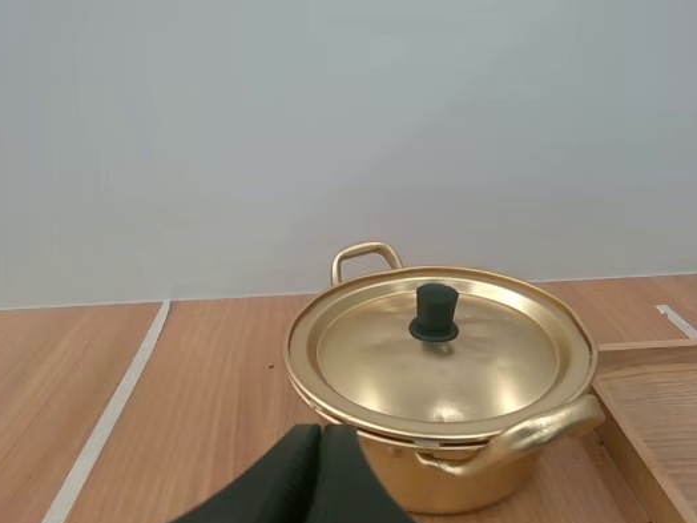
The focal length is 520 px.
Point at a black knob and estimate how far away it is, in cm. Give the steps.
Location: (435, 312)
Endpoints: (433, 342), (435, 282)
Apparent size = √((435 − 433)² + (342 − 282)²) = 60 px
Real size ≈ 3.2 cm
Distance = focal length × real size ÷ apparent size = 520 × 3.2 ÷ 60 = 27.7 cm
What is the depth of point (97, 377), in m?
0.382
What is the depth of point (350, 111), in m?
0.413
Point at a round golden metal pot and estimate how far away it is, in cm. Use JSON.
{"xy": [456, 487], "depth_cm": 25.1}
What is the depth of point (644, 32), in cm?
40.1
